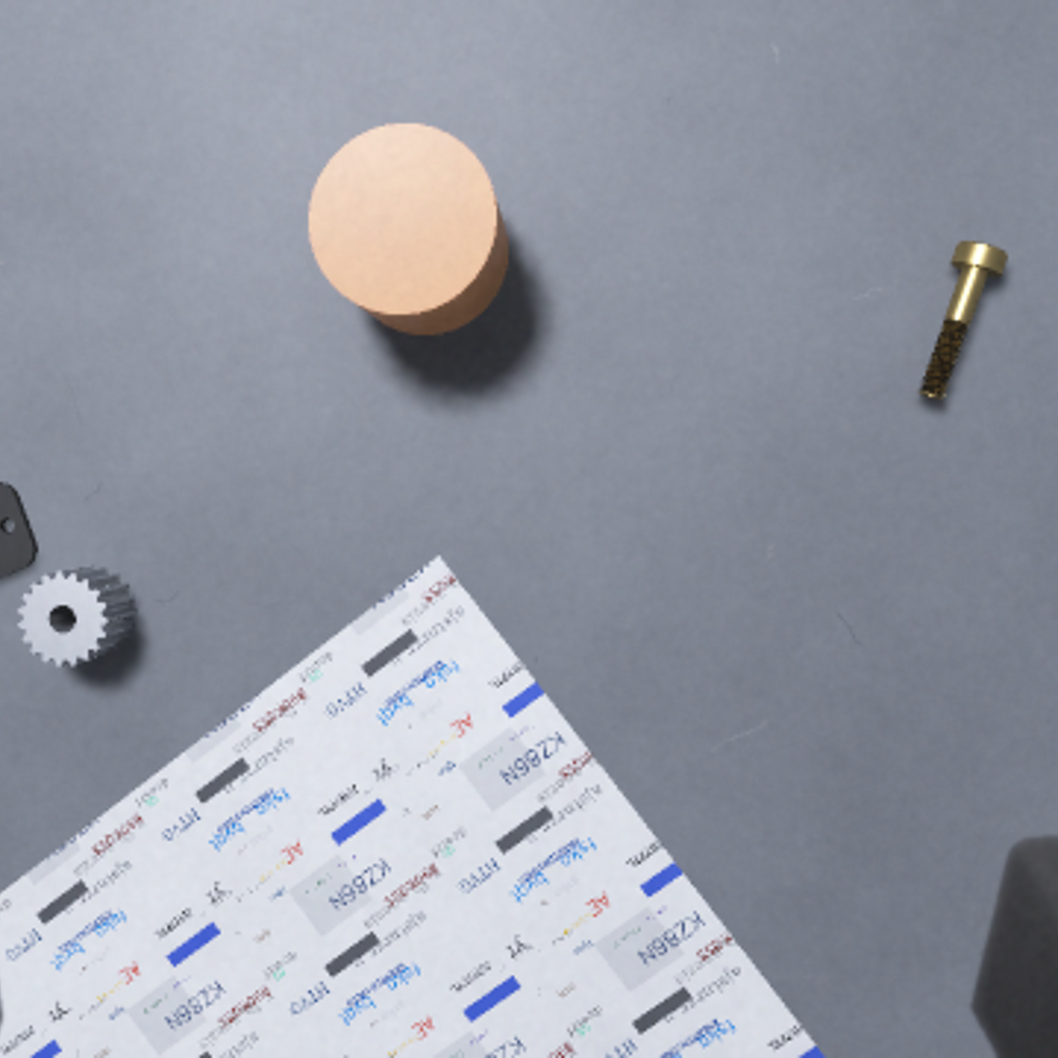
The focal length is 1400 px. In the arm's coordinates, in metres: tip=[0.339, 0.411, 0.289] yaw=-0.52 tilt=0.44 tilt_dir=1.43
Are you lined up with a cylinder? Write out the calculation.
Cylinder: pixel (409, 227)
Going straight down, the gripper lands at: (560, 598)
Gap right in the picture ≈ -0.031 m
Gap up in the picture ≈ 0.084 m
Picture right, in the arm's axes = (cos(yaw), sin(yaw)) = (cos(-0.52), sin(-0.52)) = (0.868, -0.497)
Picture up, in the arm's axes = (-sin(yaw), cos(yaw)) = (0.497, 0.868)
Move = gap right · picture right + gap up · picture up = -0.031 · (0.868, -0.497) + 0.084 · (0.497, 0.868) = (0.015, 0.088) m
Goal = tip + move = (0.339, 0.411) + (0.015, 0.088) = (0.354, 0.499) m
Distance to move = √(0.015² + 0.088²) = 0.089 m
Lined up (within 0.02 m)? 0.089 ≥ 0.02, so no
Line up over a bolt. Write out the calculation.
Bolt: pixel (959, 310)
Going straight down, the gripper lands at: (560, 598)
Gap right in the picture ≈ 0.091 m
Gap up in the picture ≈ 0.067 m
Picture right, in the arm's axes = (cos(yaw), sin(yaw)) = (cos(-0.52), sin(-0.52)) = (0.868, -0.497)
Picture up, in the arm's axes = (-sin(yaw), cos(yaw)) = (0.497, 0.868)
Move = gap right · picture right + gap up · picture up = 0.091 · (0.868, -0.497) + 0.067 · (0.497, 0.868) = (0.112, 0.013) m
Goal = tip + move = (0.339, 0.411) + (0.112, 0.013) = (0.451, 0.424) m
Distance to move = √(0.112² + 0.013²) = 0.113 m
Lined up before moving (within 0.02 m)? 0.113 ≥ 0.02, so no
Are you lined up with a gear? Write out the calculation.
Gear: pixel (95, 615)
Going straight down, the gripper lands at: (560, 598)
Gap right in the picture ≈ -0.112 m
Gap up in the picture ≈ -0.003 m
Picture right, in the arm's axes = (cos(yaw), sin(yaw)) = (cos(-0.52), sin(-0.52)) = (0.868, -0.497)
Picture up, in the arm's axes = (-sin(yaw), cos(yaw)) = (0.497, 0.868)
Move = gap right · picture right + gap up · picture up = -0.112 · (0.868, -0.497) + (-0.003) · (0.497, 0.868) = (-0.099, 0.053) m
Goal = tip + move = (0.339, 0.411) + (-0.099, 0.053) = (0.240, 0.464) m
Distance to move = √((-0.099)² + 0.053²) = 0.112 m
Lined up (within 0.02 m)? 0.112 ≥ 0.02, so no
